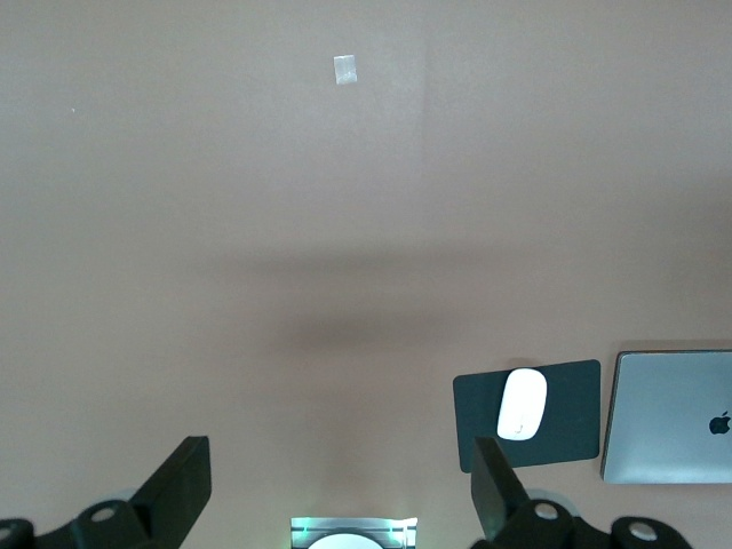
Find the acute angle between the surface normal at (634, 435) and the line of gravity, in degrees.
0
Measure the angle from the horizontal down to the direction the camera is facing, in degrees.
75
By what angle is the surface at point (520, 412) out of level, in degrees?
5
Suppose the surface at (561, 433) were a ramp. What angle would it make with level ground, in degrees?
0
